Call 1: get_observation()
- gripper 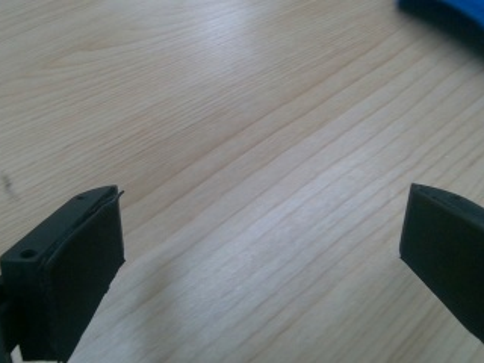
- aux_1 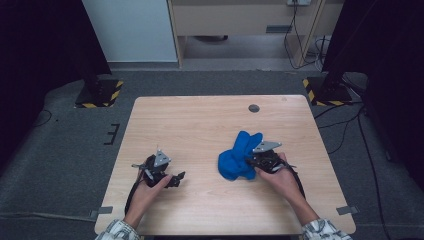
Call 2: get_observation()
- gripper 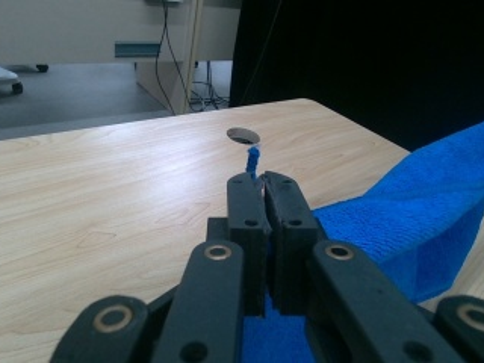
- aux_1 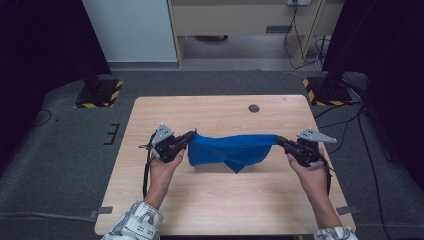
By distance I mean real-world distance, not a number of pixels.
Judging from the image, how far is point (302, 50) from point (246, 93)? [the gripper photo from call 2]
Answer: 31.7 centimeters
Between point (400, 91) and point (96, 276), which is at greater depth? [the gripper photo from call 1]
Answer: Point (400, 91)
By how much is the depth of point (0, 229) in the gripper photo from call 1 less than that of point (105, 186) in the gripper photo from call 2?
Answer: 19.4 centimeters
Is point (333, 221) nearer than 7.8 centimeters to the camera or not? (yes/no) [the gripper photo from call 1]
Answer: No
